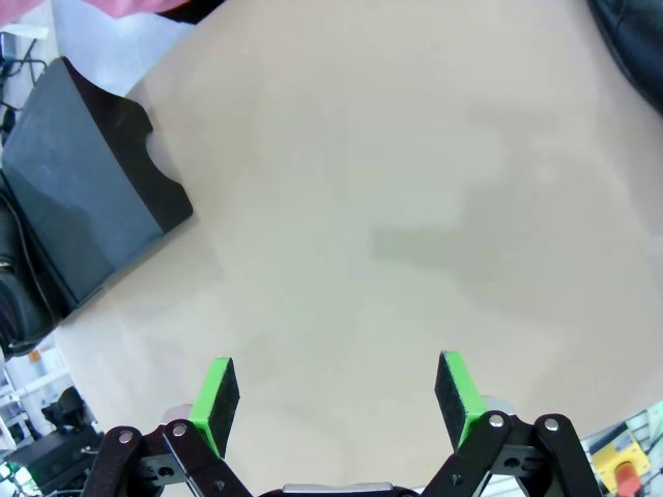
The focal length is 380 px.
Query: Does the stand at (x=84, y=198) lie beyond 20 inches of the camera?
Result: No
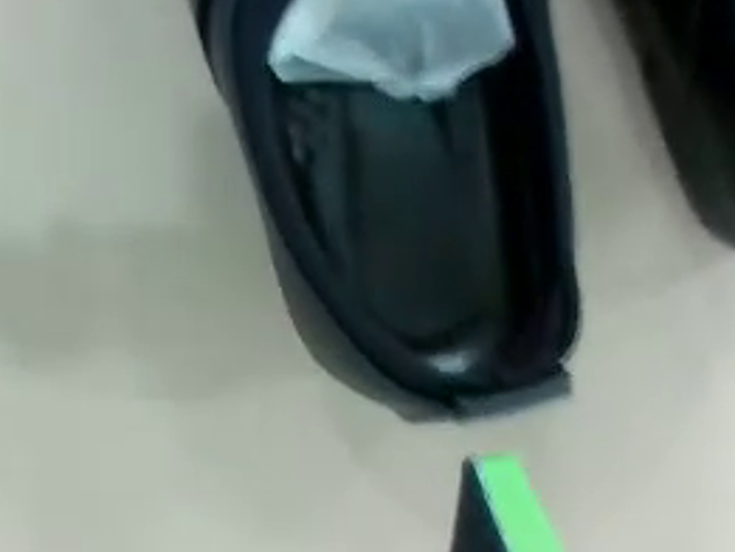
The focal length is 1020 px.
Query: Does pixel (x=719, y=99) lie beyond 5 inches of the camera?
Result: Yes
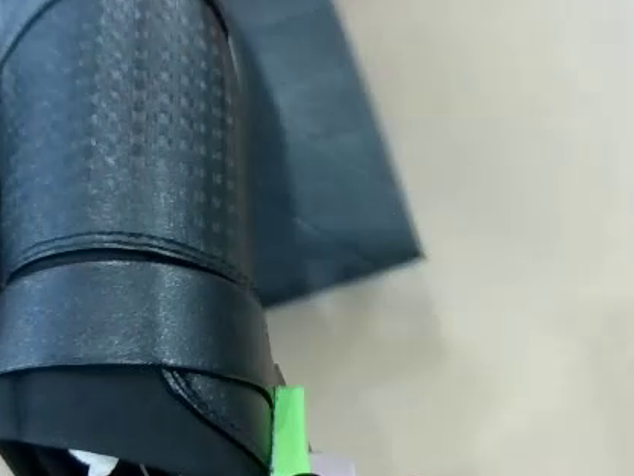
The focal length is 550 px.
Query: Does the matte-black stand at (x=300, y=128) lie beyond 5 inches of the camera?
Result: Yes
